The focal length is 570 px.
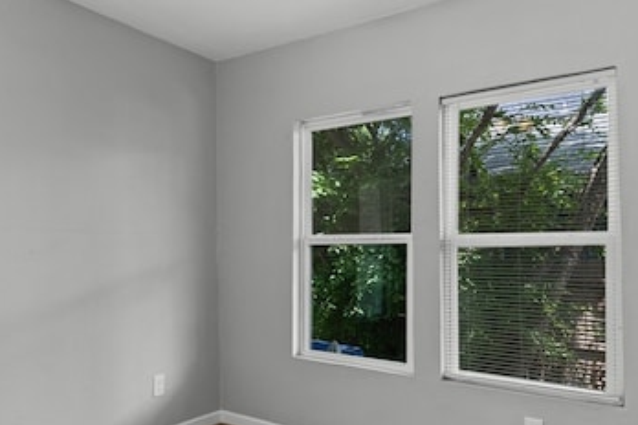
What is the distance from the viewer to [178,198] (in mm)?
3606

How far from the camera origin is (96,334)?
3.00m

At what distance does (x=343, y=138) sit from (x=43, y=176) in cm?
171

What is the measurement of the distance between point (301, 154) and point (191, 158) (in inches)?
28.5

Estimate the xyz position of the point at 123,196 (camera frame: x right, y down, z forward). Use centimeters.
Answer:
(-113, -9, 323)

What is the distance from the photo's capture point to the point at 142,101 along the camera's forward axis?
11.2ft

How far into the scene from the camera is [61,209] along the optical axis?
9.46 ft

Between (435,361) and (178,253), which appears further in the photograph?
(178,253)

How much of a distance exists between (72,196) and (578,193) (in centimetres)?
249

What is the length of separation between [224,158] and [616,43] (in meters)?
2.32

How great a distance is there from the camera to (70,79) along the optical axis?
2985mm

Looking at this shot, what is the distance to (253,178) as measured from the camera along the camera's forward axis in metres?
3.75

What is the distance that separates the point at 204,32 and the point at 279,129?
728 millimetres

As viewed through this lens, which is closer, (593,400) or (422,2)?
(593,400)

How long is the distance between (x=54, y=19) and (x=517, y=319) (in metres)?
2.77

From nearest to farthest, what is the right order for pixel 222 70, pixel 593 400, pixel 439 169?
pixel 593 400, pixel 439 169, pixel 222 70

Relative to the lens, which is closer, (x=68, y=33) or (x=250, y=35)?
(x=68, y=33)

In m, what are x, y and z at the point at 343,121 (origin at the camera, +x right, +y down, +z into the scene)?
(0.14, -0.53, 3.50)

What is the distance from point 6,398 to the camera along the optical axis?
8.40 feet

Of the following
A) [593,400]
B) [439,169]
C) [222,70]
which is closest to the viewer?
[593,400]

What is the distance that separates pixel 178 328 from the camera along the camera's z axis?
3.53 metres

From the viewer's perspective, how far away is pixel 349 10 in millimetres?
3213

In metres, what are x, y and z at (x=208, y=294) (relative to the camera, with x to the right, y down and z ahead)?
(-0.75, 0.55, 3.78)
